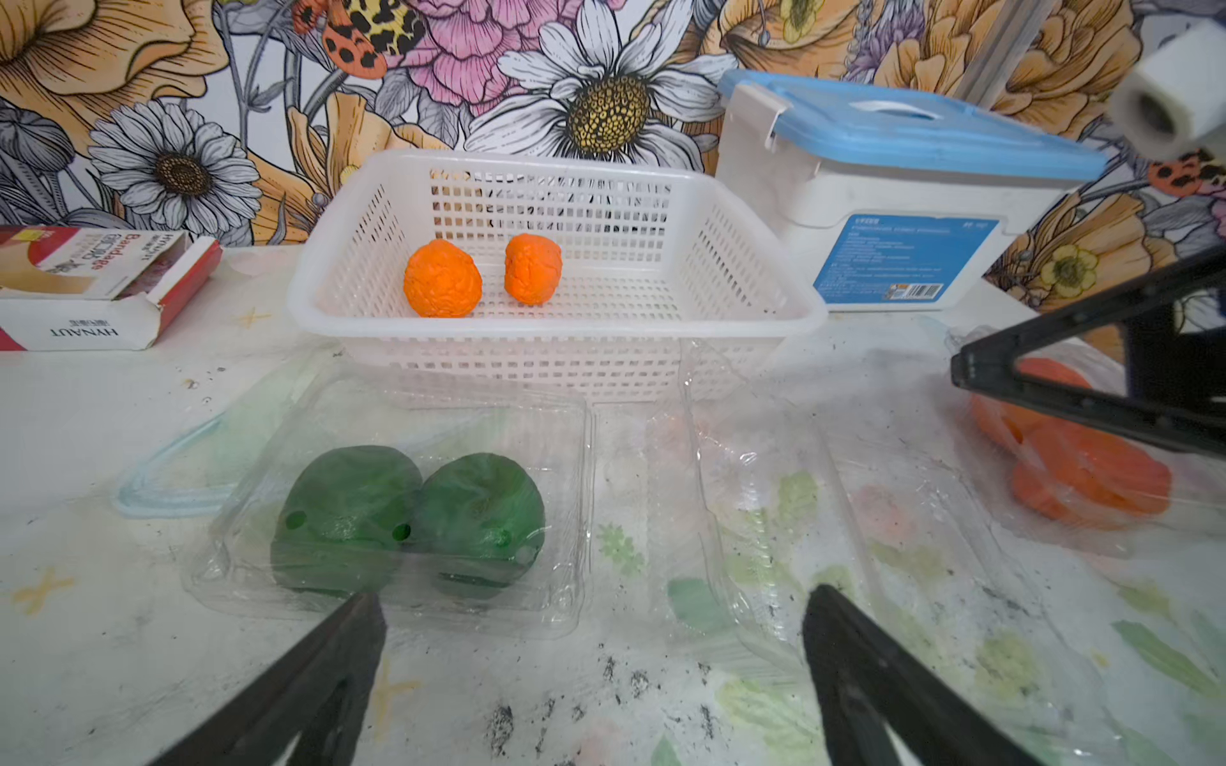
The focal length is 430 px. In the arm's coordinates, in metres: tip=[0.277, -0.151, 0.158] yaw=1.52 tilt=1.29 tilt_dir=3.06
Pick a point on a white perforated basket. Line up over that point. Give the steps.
White perforated basket: at (674, 267)
Where the gripper would land: (562, 742)
Error right in the picture: about 0.104 m
Error up in the picture: about 0.403 m
Picture right, in the arm's axes = (cos(yaw), sin(yaw)) = (cos(1.52), sin(1.52)) = (0.051, 0.999)
Picture up, in the arm's axes = (-sin(yaw), cos(yaw)) = (-0.999, 0.051)
Move = error right * picture right + error up * picture up = 0.104 * (0.051, 0.999) + 0.403 * (-0.999, 0.051) = (-0.397, 0.124) m
New position = tip + move = (0.277, -0.151) + (-0.397, 0.124) = (-0.120, -0.027) m
Length of the move = sqrt((-0.397)^2 + 0.124^2) = 0.416 m
Lined up already (within 0.02 m)? 0.416 >= 0.02, so no
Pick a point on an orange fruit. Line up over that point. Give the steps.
Orange fruit: at (440, 272)
Where the gripper would land: (562, 742)
Error right in the picture: about -0.122 m
Error up in the picture: about 0.282 m
Picture right, in the arm's axes = (cos(yaw), sin(yaw)) = (cos(1.52), sin(1.52)) = (0.051, 0.999)
Picture up, in the arm's axes = (-sin(yaw), cos(yaw)) = (-0.999, 0.051)
Move = error right * picture right + error up * picture up = -0.122 * (0.051, 0.999) + 0.282 * (-0.999, 0.051) = (-0.288, -0.107) m
New position = tip + move = (0.277, -0.151) + (-0.288, -0.107) = (-0.011, -0.258) m
Length of the move = sqrt((-0.288)^2 + (-0.107)^2) = 0.307 m
Lined up already (within 0.02 m)? 0.307 >= 0.02, so no
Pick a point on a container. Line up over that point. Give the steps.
Container: at (896, 184)
Where the gripper would land: (562, 742)
Error right in the picture: about 0.270 m
Error up in the picture: about 0.353 m
Picture right, in the arm's axes = (cos(yaw), sin(yaw)) = (cos(1.52), sin(1.52)) = (0.051, 0.999)
Picture up, in the arm's axes = (-sin(yaw), cos(yaw)) = (-0.999, 0.051)
Move = error right * picture right + error up * picture up = 0.270 * (0.051, 0.999) + 0.353 * (-0.999, 0.051) = (-0.339, 0.288) m
New position = tip + move = (0.277, -0.151) + (-0.339, 0.288) = (-0.062, 0.137) m
Length of the move = sqrt((-0.339)^2 + 0.288^2) = 0.445 m
Lined up already (within 0.02 m)? 0.445 >= 0.02, so no
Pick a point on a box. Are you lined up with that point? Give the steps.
Box: at (96, 288)
Where the gripper would land: (562, 742)
Error right in the picture: about -0.364 m
Error up in the picture: about 0.237 m
Picture right, in the arm's axes = (cos(yaw), sin(yaw)) = (cos(1.52), sin(1.52)) = (0.051, 0.999)
Picture up, in the arm's axes = (-sin(yaw), cos(yaw)) = (-0.999, 0.051)
Move = error right * picture right + error up * picture up = -0.364 * (0.051, 0.999) + 0.237 * (-0.999, 0.051) = (-0.255, -0.352) m
New position = tip + move = (0.277, -0.151) + (-0.255, -0.352) = (0.022, -0.503) m
Length of the move = sqrt((-0.255)^2 + (-0.352)^2) = 0.435 m
Lined up (within 0.02 m)? 0.435 >= 0.02, so no
